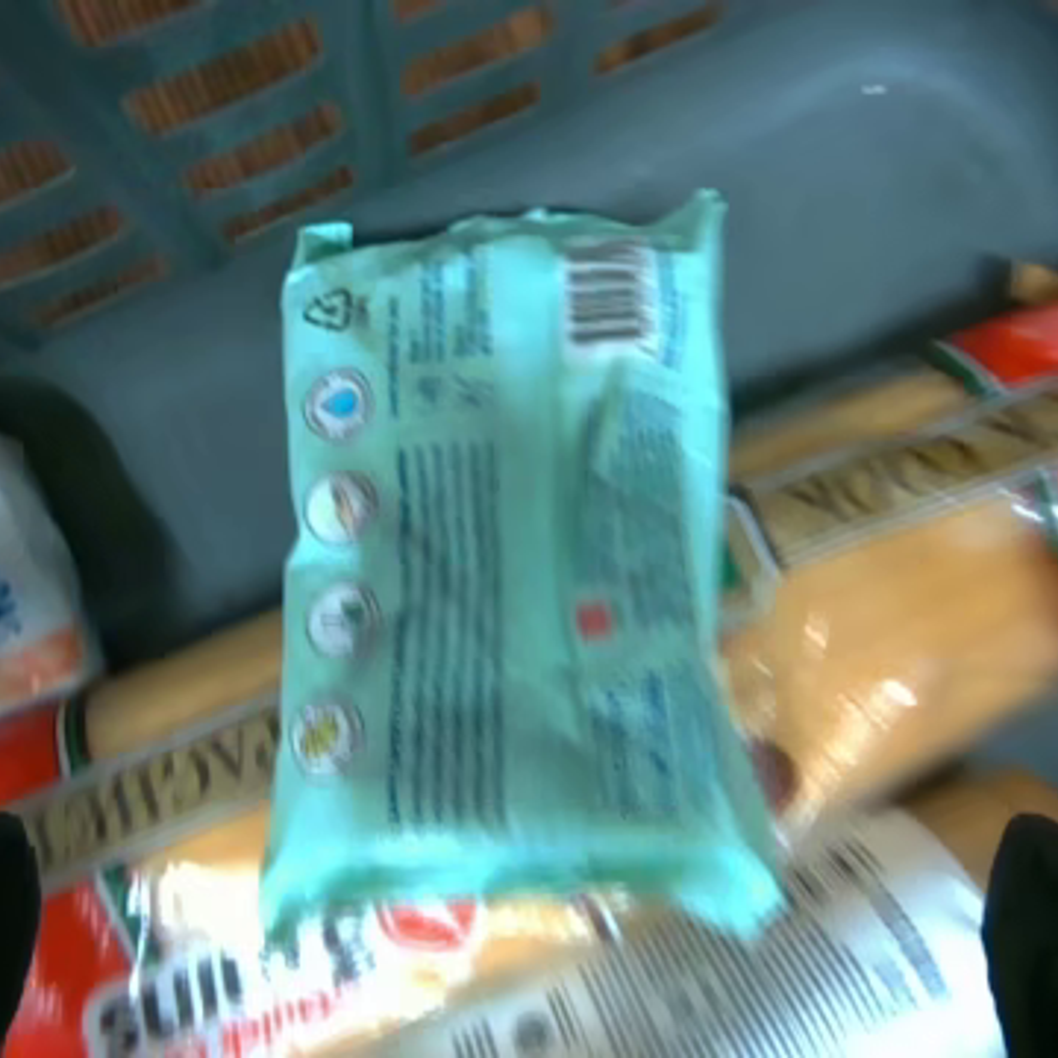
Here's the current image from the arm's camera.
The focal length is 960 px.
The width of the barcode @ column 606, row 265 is 14 mm.
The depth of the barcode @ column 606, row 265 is 163 mm.
